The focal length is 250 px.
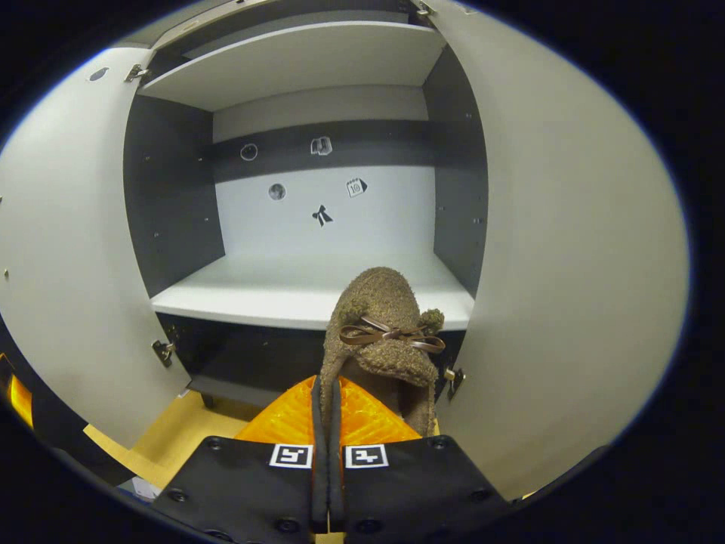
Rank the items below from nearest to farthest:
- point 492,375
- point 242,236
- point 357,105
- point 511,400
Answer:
point 511,400 → point 492,375 → point 357,105 → point 242,236

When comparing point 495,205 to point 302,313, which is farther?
point 302,313

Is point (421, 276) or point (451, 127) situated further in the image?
point (421, 276)

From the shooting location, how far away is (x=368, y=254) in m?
0.536

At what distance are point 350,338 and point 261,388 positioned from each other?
0.342 metres

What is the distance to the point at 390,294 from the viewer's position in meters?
0.169

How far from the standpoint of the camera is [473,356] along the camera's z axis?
24.5 centimetres

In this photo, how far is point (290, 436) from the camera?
7.1cm

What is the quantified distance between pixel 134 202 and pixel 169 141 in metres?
0.167

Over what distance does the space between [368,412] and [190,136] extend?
59.7cm

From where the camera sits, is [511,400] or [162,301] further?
[162,301]

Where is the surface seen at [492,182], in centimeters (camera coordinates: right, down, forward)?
(13.1, -9.8, 19.8)

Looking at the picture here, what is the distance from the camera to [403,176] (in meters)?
0.466

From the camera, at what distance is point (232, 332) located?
1.691 feet

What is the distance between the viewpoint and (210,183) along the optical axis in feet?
1.462

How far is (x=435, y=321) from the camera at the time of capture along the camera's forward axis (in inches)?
6.00

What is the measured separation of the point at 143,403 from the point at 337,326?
1.318 feet

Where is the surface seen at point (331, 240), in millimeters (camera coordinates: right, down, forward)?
(-66, -78, 525)

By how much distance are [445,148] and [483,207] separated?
18.5 centimetres

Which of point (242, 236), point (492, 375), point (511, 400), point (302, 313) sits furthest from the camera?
point (242, 236)

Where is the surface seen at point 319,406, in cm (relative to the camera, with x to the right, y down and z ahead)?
(-1.8, 7.4, 9.9)

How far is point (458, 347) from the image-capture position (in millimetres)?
288

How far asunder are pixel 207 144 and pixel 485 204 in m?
0.576
